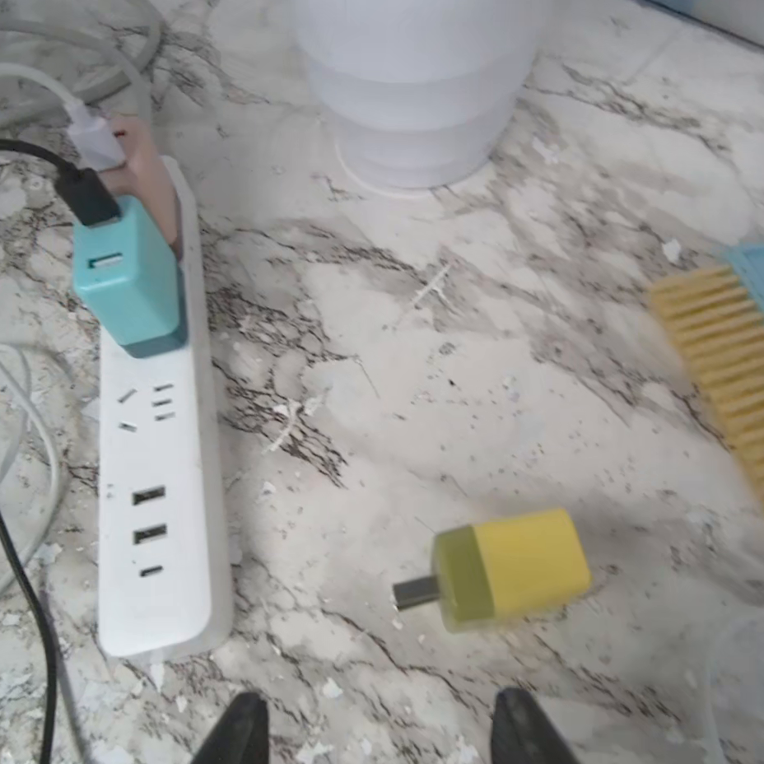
the yellow charger at [511, 565] maximum length: 2.5 inches
the yellow charger at [511, 565] distance to camera: 6.7 inches
